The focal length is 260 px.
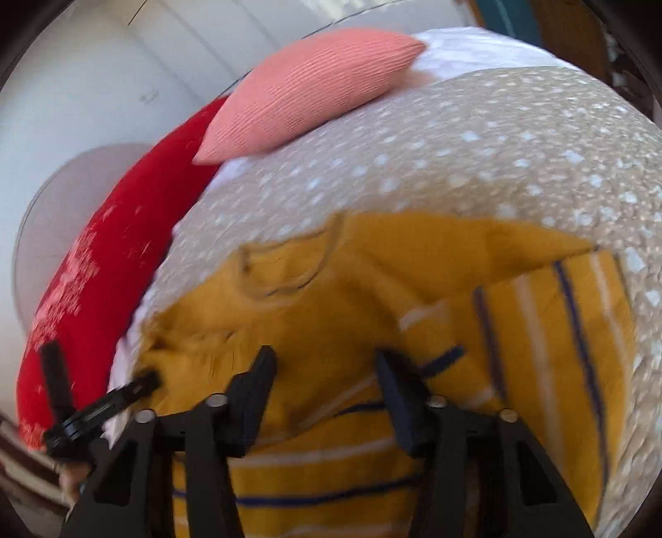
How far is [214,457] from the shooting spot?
0.156 ft

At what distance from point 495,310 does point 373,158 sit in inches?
7.00

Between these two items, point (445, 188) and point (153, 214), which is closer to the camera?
point (445, 188)

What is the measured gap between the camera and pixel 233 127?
0.31 metres

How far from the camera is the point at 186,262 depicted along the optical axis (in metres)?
0.33

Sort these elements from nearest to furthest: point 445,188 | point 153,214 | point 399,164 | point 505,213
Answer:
point 505,213 → point 445,188 → point 399,164 → point 153,214

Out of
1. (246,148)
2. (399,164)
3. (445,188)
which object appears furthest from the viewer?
(246,148)

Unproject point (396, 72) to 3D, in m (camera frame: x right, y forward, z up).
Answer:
(0.087, 0.225, 0.263)

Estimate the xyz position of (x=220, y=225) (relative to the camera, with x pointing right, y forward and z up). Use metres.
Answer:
(-0.144, 0.315, 0.080)

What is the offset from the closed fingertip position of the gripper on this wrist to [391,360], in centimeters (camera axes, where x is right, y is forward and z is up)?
(2.4, -3.6, 0.7)

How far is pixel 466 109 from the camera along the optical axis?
0.596ft

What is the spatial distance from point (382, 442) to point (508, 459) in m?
0.05

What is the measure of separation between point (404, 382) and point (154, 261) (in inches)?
21.08

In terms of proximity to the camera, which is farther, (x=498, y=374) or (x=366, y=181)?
(x=366, y=181)

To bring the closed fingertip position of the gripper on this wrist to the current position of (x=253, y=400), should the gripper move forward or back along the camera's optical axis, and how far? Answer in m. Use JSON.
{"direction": "back", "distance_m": 0.050}

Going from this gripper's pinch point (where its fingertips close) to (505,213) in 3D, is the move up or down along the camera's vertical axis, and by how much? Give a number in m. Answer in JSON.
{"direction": "up", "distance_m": 0.079}

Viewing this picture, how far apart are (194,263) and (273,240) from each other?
15.4cm

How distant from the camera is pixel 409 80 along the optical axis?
289mm

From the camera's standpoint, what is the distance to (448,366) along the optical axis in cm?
8.2

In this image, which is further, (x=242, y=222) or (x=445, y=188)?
(x=242, y=222)

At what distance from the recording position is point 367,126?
0.808 feet

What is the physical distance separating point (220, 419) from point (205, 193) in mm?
605

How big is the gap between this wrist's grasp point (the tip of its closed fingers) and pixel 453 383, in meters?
0.07

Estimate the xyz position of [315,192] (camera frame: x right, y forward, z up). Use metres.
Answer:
(-0.011, 0.230, 0.087)

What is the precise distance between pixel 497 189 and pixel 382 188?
0.286 feet

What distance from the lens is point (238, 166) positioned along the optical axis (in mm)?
474

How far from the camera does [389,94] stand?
0.928 ft
